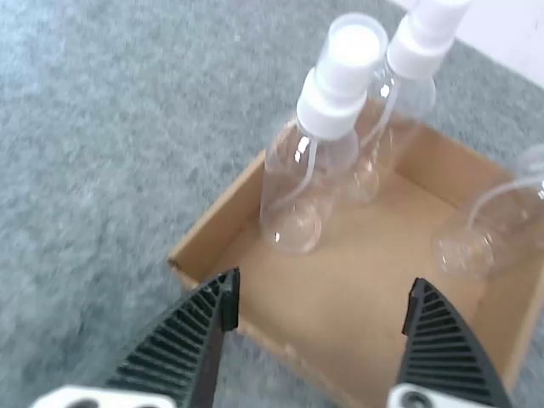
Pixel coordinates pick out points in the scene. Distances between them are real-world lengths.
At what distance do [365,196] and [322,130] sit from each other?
0.125m

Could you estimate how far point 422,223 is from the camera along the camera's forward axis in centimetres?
26.2

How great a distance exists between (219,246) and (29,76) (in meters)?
0.198

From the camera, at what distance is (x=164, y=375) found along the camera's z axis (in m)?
0.084

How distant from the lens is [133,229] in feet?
0.780

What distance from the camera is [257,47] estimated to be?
321 mm

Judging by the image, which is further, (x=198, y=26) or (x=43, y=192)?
(x=198, y=26)

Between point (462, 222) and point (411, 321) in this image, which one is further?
point (462, 222)

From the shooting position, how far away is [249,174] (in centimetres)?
20.8

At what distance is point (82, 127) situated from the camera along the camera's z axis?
10.55 inches

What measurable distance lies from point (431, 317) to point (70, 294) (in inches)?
7.76

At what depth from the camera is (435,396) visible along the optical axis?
0.253ft

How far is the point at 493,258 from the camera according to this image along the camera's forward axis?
23.0 cm

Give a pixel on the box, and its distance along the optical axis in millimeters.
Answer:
[213,236], 211 millimeters

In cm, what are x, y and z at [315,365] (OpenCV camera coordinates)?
(2.0, 8.9, 21.4)

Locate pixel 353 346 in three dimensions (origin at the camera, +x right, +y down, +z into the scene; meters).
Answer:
(0.043, 0.082, 0.224)

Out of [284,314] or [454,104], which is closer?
[284,314]

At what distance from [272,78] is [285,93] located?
18mm
